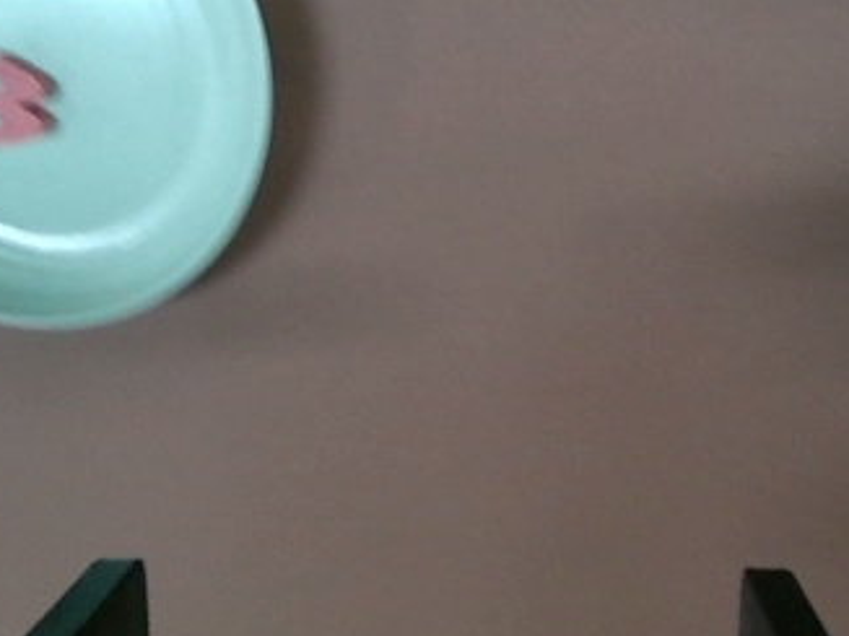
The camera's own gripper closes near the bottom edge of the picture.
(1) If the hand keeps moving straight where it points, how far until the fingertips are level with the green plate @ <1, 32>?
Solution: 8.9 inches
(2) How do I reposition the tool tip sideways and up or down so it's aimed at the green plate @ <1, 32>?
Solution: Left 7.2 inches and up 4.7 inches
